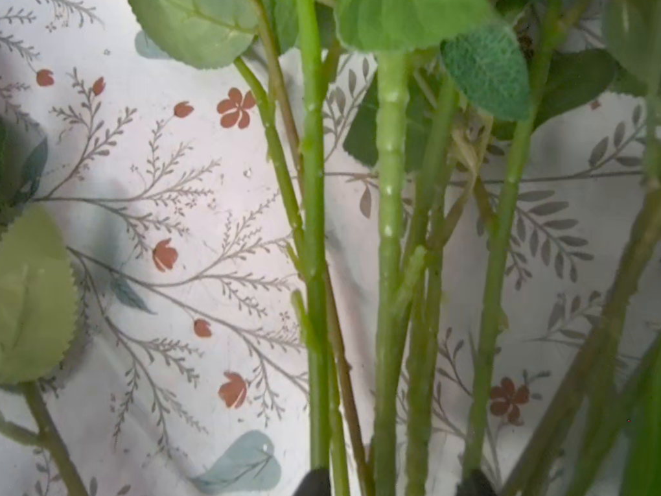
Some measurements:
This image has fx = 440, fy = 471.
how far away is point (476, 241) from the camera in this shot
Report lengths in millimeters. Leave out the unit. 145
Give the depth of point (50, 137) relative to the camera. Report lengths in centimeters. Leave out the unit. 20.5
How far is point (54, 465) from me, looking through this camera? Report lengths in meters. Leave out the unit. 0.183
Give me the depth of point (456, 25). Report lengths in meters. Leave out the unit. 0.083
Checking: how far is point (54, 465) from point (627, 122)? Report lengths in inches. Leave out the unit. 9.4
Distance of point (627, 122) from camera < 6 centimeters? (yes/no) No.
